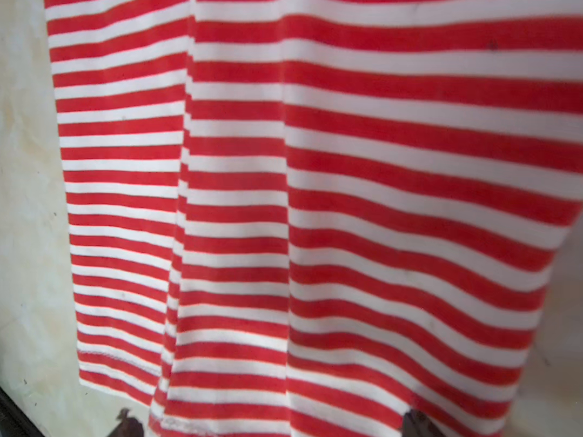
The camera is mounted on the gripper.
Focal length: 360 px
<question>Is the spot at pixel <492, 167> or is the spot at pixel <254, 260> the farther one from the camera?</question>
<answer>The spot at pixel <254, 260></answer>
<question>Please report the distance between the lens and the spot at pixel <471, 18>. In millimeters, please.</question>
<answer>76 mm</answer>
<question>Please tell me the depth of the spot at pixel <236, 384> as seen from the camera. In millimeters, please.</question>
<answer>125 mm</answer>
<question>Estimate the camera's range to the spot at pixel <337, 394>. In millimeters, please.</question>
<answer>107 mm</answer>
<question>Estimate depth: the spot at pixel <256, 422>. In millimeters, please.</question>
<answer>123 mm</answer>
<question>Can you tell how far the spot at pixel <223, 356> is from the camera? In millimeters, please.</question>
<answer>125 mm</answer>
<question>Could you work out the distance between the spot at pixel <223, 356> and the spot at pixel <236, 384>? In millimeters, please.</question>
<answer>10 mm</answer>
